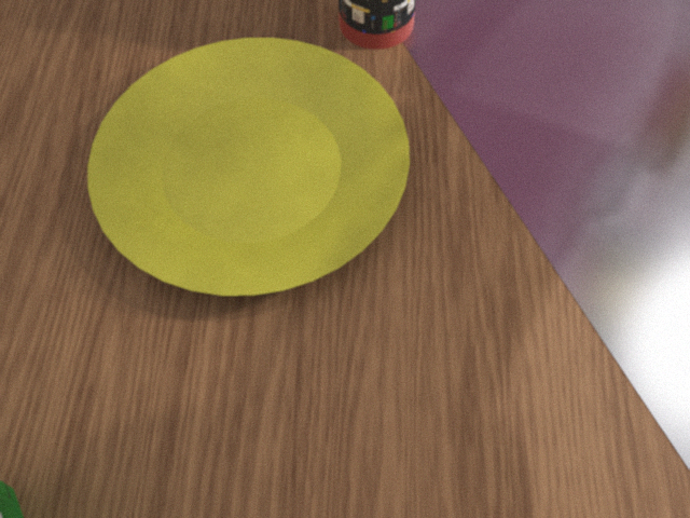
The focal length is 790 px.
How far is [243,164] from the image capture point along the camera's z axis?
535 millimetres

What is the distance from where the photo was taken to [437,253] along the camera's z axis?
0.501m

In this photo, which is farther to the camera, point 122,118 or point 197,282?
point 122,118

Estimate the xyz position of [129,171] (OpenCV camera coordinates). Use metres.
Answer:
(-0.143, -0.058, 0.525)

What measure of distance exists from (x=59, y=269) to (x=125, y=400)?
0.103 meters

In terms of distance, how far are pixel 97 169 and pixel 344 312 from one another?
0.189 m

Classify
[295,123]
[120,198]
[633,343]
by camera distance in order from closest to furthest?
[633,343]
[120,198]
[295,123]

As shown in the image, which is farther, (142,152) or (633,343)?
(142,152)

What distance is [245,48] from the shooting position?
57.2 cm

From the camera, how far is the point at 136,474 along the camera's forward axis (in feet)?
1.424

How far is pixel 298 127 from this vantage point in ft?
1.803

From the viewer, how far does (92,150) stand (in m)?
0.525

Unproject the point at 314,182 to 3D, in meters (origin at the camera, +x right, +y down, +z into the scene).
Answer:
(-0.020, -0.051, 0.526)

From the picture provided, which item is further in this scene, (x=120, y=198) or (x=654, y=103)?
(x=654, y=103)

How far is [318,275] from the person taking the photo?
474mm

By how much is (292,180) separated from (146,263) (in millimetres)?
112

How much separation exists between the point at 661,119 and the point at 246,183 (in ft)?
0.958

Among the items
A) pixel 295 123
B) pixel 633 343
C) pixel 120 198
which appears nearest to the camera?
pixel 633 343

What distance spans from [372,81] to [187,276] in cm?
19.1

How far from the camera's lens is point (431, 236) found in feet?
1.665

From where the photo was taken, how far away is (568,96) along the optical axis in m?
0.564

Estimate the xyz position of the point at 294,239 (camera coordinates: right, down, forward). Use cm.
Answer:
(-3.2, -1.3, 50.1)

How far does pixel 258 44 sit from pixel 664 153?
0.966ft
